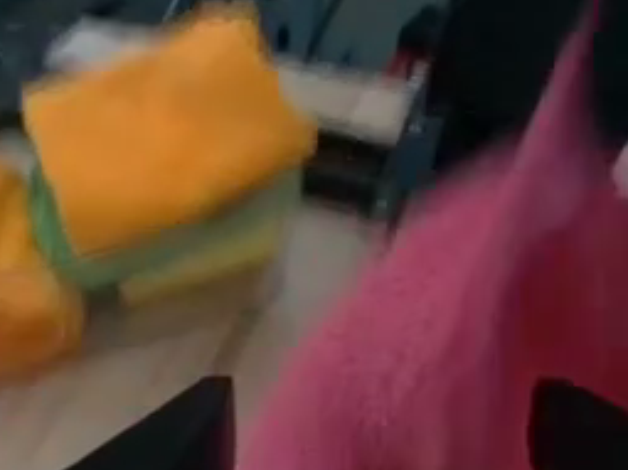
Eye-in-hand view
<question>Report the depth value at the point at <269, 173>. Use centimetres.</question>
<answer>44.5</answer>
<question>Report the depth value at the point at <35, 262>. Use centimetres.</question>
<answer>43.7</answer>
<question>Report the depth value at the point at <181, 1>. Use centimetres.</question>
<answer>290.6</answer>
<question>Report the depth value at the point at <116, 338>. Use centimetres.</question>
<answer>45.5</answer>
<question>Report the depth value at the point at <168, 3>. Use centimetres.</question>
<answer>292.7</answer>
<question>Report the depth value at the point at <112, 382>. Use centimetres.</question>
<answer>42.9</answer>
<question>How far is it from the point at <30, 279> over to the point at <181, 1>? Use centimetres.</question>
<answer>264.3</answer>
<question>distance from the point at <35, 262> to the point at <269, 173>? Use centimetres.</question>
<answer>13.7</answer>
